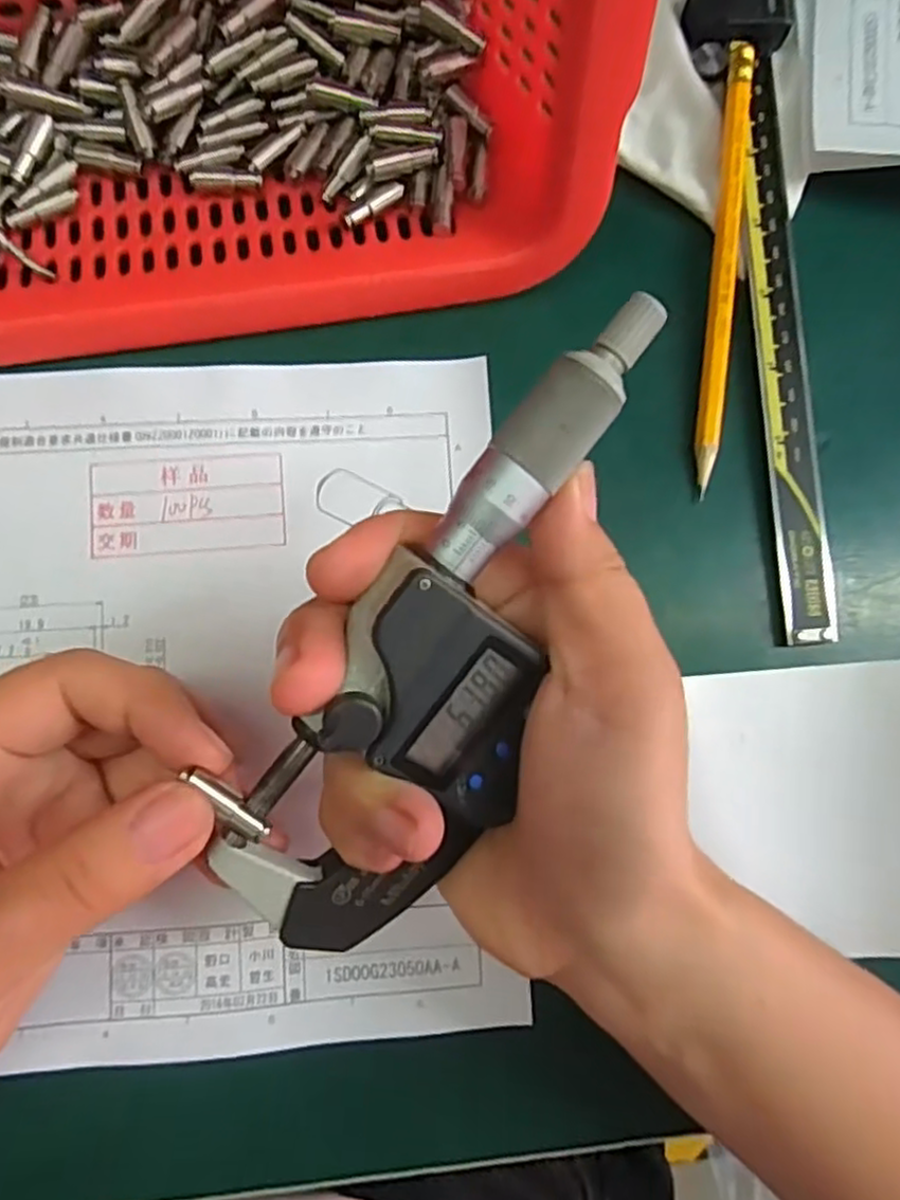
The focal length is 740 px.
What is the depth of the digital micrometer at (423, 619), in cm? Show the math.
Edge pixels: (663, 309), (245, 903)
Actual size parallel to the image plane ≈ 15.7 cm
Size in pixels = √((663 − 245)² + (903 − 309)²) = 726 px
Depth = focal length × actual size ÷ size in pixels = 740 × 15.7 ÷ 726 = 16.0 cm
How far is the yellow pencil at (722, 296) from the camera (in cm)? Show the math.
Edge pixels: (744, 41), (702, 495)
Actual size parallel to the image plane ≈ 15.3 cm
Size in pixels = √((744 − 702)² + (495 − 41)²) = 456 px
Depth = focal length × actual size ÷ size in pixels = 740 × 15.3 ÷ 456 = 24.8 cm
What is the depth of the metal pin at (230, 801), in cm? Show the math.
Edge pixels: (190, 768), (261, 842)
Actual size parallel to the image plane ≈ 2.3 cm
Size in pixels = √((261 − 190)² + (842 − 768)²) = 103 px
Depth = focal length × actual size ÷ size in pixels = 740 × 2.3 ÷ 103 = 16.5 cm
